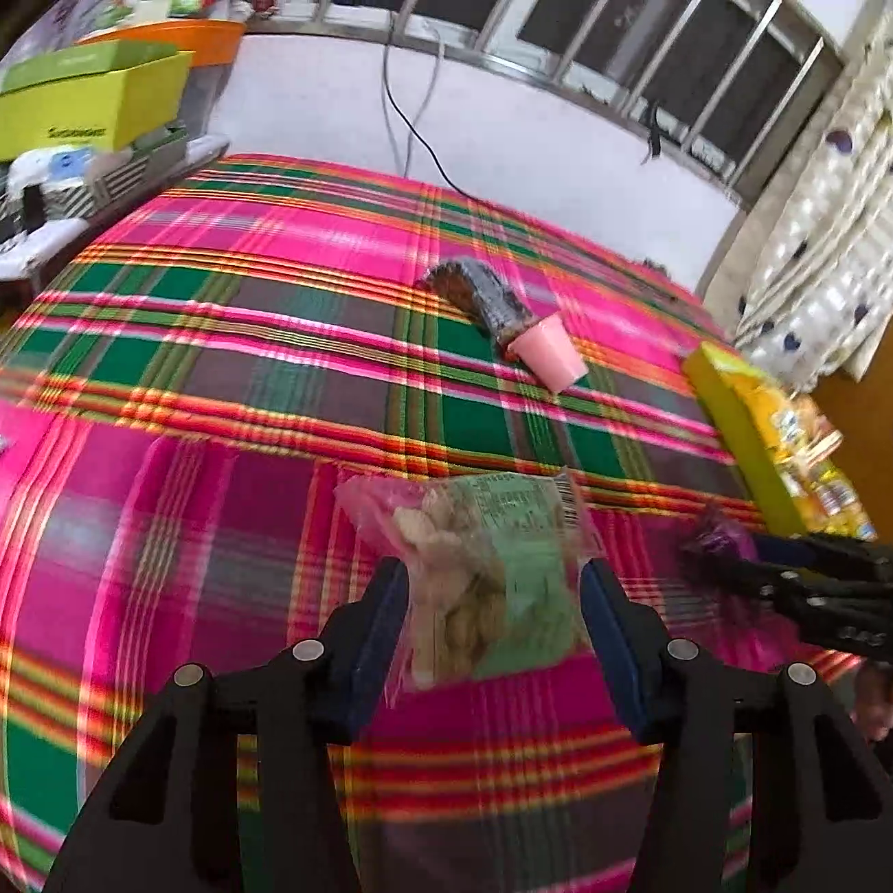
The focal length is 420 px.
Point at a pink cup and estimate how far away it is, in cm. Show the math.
Position in the image: (545, 348)
Edge pixels: (530, 328), (571, 384)
Apparent size = √((571 − 530)² + (384 − 328)²) = 69 px
True size ≈ 4.2 cm
Depth = focal length × true size ÷ apparent size = 420 × 4.2 ÷ 69 = 25.6 cm
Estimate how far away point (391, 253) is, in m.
0.304
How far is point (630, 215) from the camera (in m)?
0.690
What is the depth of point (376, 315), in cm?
24.5
